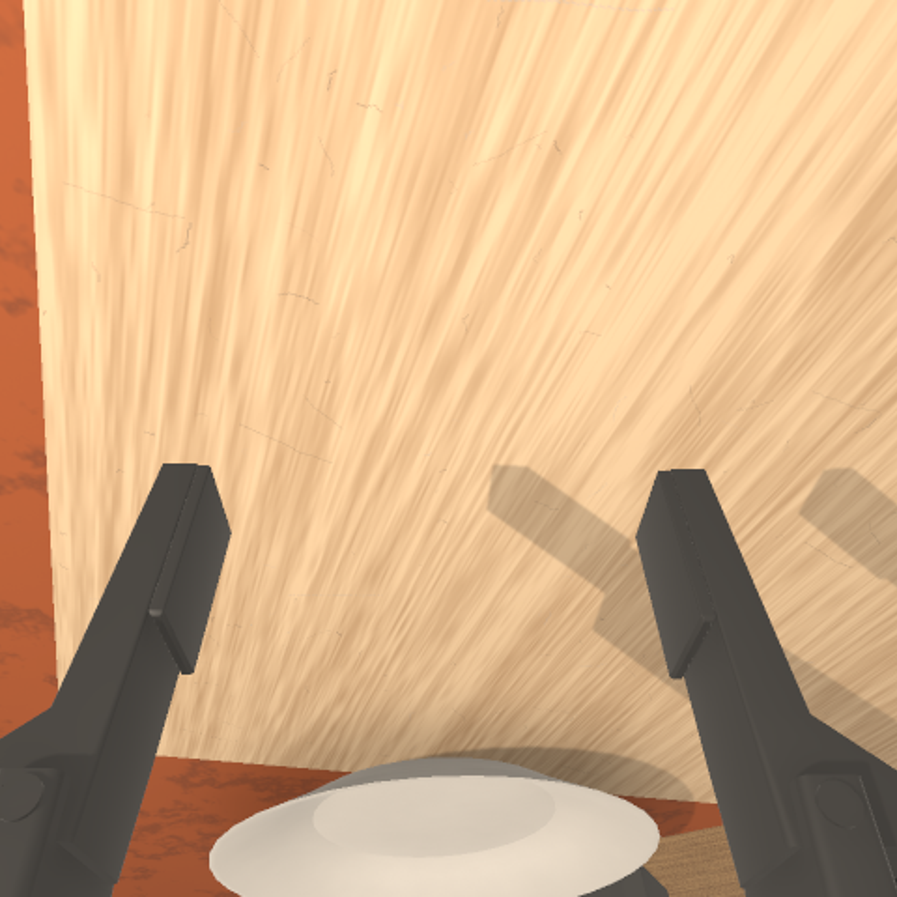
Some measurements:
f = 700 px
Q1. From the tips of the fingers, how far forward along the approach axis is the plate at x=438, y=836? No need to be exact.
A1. About 4 cm.

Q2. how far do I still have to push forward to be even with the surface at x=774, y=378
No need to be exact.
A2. About 6 cm.

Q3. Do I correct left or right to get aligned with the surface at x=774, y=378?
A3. Right.

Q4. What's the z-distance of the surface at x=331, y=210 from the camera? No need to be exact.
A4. About 14 cm.

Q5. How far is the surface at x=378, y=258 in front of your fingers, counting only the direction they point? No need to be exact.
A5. About 5 cm.

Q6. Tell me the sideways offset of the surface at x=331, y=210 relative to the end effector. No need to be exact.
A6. 2 cm to the left.

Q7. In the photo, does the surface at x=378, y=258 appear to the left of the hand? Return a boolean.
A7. True

